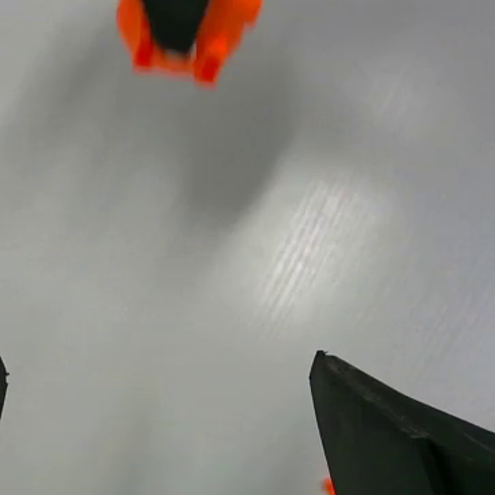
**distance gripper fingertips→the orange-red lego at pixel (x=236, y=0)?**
Measured at the fingertips, my distance to the orange-red lego at pixel (x=236, y=0) is 121 millimeters.

